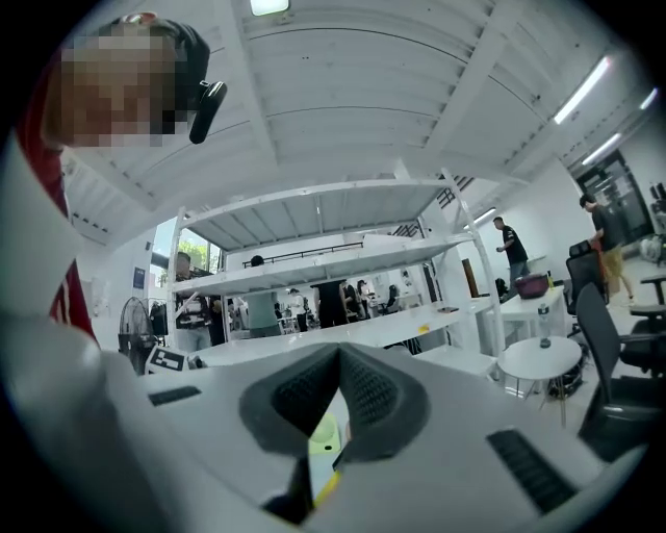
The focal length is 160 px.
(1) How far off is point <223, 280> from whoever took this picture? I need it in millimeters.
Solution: 696 millimeters.
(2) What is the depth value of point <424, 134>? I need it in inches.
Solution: 59 inches.
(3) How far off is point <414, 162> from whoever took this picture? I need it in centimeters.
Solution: 164 centimeters.
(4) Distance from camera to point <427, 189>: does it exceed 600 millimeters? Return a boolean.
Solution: True
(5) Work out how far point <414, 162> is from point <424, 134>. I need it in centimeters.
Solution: 43 centimeters.
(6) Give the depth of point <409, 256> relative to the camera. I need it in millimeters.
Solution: 1077 millimeters.
